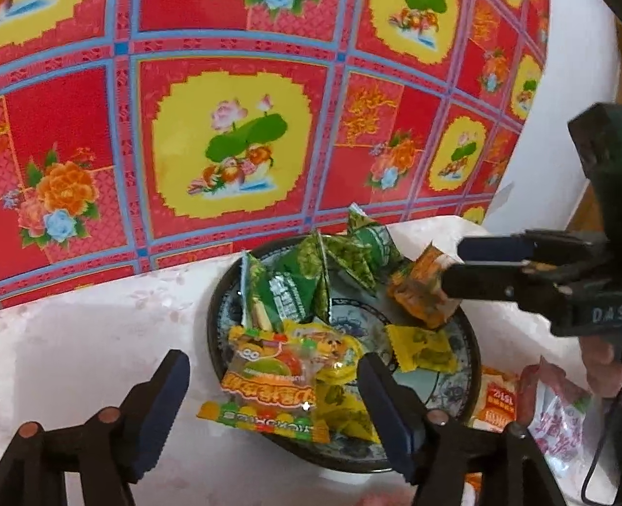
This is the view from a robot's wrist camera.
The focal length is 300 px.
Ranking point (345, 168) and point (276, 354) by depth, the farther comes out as point (345, 168).
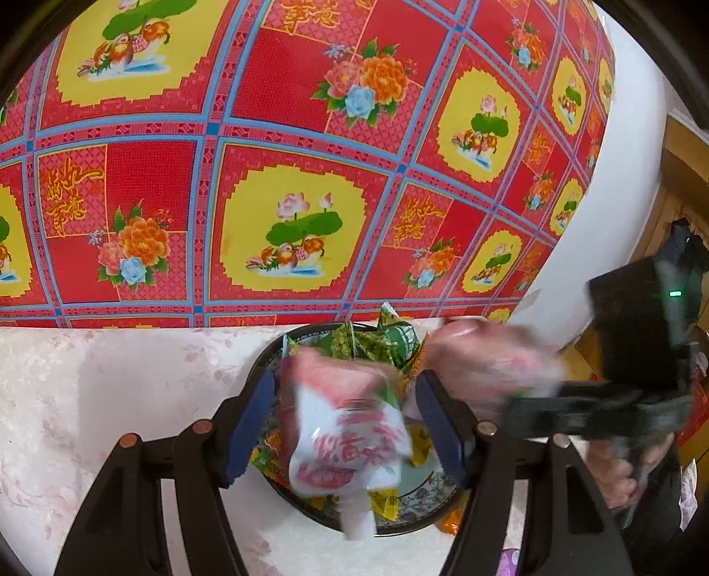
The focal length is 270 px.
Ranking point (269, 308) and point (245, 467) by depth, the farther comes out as point (269, 308).
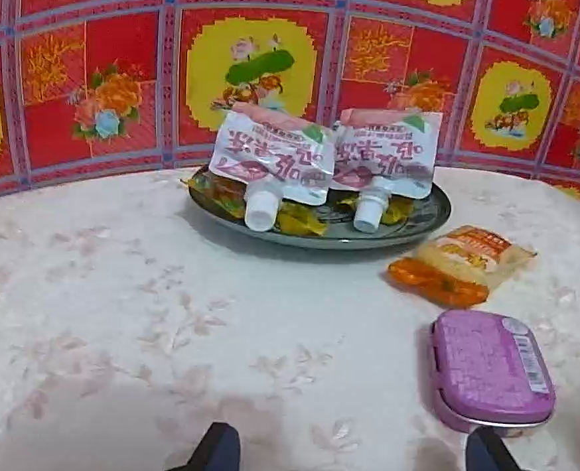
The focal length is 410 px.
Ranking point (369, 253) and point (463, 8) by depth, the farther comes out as point (463, 8).
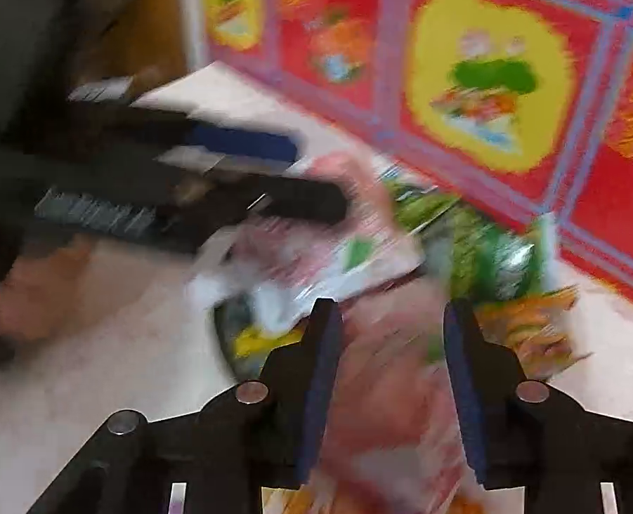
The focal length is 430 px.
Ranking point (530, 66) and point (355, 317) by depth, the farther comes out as point (530, 66).
